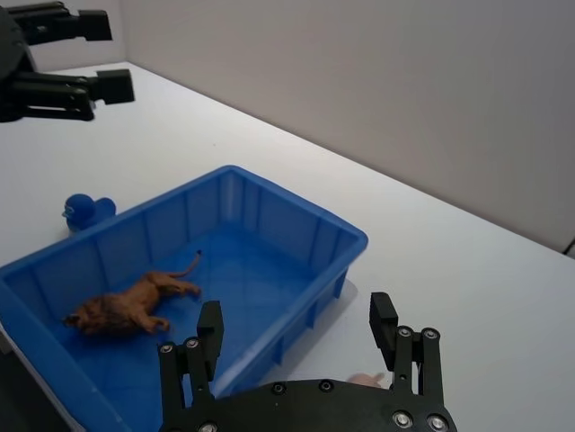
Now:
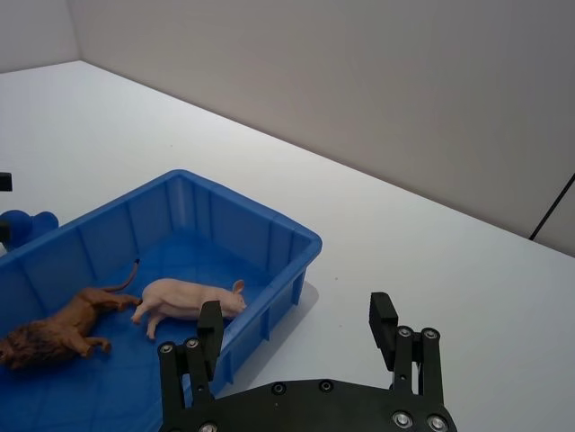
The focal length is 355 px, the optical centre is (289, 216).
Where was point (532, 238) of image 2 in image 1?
[565, 252]
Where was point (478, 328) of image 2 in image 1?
[513, 335]
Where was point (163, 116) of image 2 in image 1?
[207, 117]
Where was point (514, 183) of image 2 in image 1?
[550, 197]
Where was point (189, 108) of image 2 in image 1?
[230, 111]
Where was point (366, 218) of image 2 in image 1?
[401, 223]
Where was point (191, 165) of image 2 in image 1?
[234, 164]
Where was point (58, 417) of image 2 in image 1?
[125, 381]
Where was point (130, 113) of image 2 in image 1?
[176, 113]
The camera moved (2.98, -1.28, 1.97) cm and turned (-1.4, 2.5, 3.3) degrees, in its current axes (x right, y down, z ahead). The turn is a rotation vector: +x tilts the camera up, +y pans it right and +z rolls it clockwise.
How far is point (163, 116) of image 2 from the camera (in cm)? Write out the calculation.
In image 1: (207, 117)
Lens distortion: small
Corrected for the turn = (207, 117) rotated by (1.4, -2.5, -3.3) degrees = (184, 112)
Disparity in x = 184 − 163 = 21 px
Pixels from centre = 184 − 289 = -105 px
Depth = (focal length × move right − pixels from centre × move ahead) ÷ disparity = (355 × 2.98 − (-105) × 1.97) ÷ 21 = (1057.9 − (-206.85)) ÷ 21 = 1264.75 ÷ 21 = 60.2 cm
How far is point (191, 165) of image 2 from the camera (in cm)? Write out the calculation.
In image 1: (234, 164)
Lens distortion: small
Corrected for the turn = (234, 164) rotated by (1.4, -2.5, -3.3) degrees = (215, 158)
Disparity in x = 215 − 191 = 24 px
Pixels from centre = 215 − 289 = -74 px
Depth = (focal length × move right − pixels from centre × move ahead) ÷ disparity = (355 × 2.98 − (-74) × 1.97) ÷ 24 = (1057.9 − (-145.78)) ÷ 24 = 1203.68 ÷ 24 = 50.2 cm
